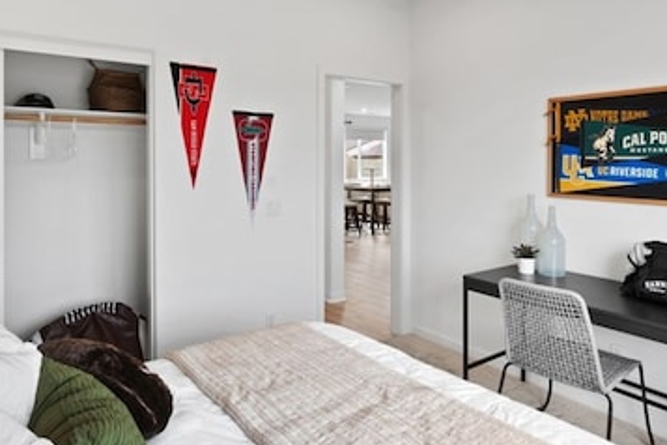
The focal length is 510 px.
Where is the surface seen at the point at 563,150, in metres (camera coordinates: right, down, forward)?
(1.36, -0.44, 3.00)

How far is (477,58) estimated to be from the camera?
11.3 feet

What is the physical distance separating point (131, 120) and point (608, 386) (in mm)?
2888

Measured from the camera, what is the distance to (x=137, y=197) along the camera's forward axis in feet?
10.8

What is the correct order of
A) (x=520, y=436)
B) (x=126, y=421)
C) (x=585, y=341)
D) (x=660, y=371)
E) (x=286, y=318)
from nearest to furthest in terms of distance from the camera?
1. (x=126, y=421)
2. (x=520, y=436)
3. (x=585, y=341)
4. (x=660, y=371)
5. (x=286, y=318)

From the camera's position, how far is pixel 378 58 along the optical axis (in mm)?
3780

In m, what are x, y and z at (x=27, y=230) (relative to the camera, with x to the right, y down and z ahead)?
(-1.76, 0.03, 2.92)

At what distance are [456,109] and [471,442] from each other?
2.67 m

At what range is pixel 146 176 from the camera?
3205 mm

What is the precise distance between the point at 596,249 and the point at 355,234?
6.68 meters

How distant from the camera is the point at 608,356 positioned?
2527 mm

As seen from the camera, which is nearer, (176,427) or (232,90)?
(176,427)

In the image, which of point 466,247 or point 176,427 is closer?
point 176,427

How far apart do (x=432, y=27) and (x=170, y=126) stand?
212 centimetres

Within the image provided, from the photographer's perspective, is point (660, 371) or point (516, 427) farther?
point (660, 371)

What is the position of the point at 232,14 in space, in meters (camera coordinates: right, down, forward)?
(-0.64, -1.32, 3.06)

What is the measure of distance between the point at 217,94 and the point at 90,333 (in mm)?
1582

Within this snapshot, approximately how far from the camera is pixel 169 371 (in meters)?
1.92

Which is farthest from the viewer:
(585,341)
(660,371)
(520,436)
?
(660,371)

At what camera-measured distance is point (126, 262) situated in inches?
130

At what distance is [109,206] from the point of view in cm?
320

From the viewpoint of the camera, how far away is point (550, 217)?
2940 millimetres

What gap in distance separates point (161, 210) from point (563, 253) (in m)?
2.32
